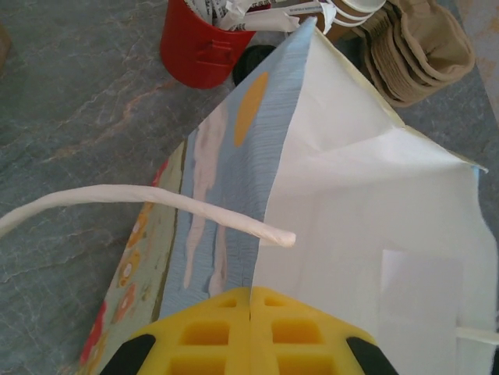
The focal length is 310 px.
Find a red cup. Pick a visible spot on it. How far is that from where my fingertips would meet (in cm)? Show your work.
Where the fingertips would meet: pixel (249, 301), depth ~ 9.4 cm
Red cup: pixel (199, 52), depth ~ 30.0 cm
Ahead = object depth - fingertip depth = 30.0 - 9.4 = 20.6 cm
Right of the fingertips ~ -4.6 cm
Down from the fingertips ~ -16.8 cm
Total distance = sqrt(ahead**2 + right**2 + down**2) = sqrt(20.6**2 + (-4.6)**2 + (-16.8)**2) = 27.0 cm
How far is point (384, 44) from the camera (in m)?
0.395
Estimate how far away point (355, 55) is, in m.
0.477
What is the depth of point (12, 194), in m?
0.293
